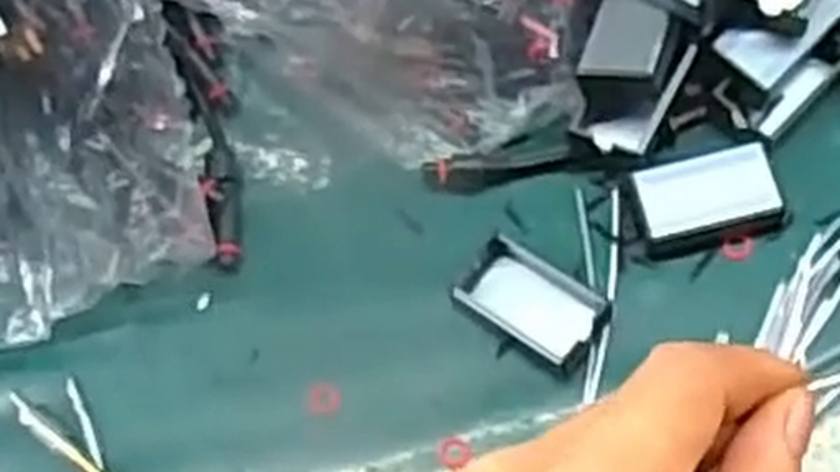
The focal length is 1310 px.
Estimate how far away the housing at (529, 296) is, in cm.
47.6
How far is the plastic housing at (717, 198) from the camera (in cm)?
48.4
